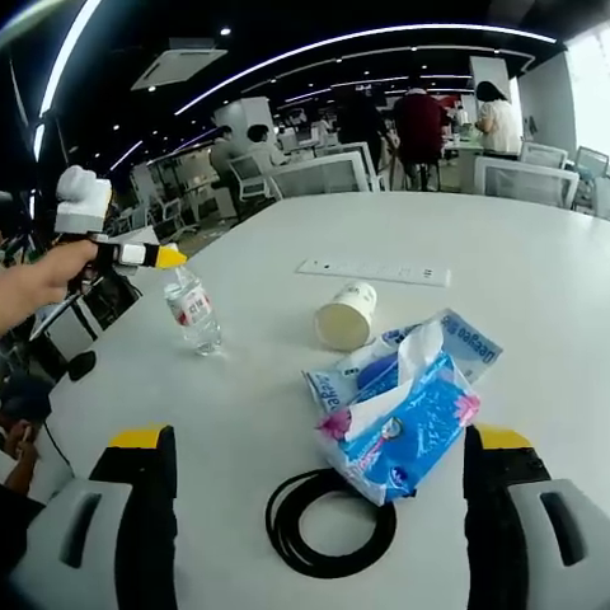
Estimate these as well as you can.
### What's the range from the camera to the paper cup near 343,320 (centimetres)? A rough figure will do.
Looks like 34 cm.

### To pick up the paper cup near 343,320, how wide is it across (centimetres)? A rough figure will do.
Looks like 7 cm.

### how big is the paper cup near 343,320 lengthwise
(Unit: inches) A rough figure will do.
I'd guess 4 in.

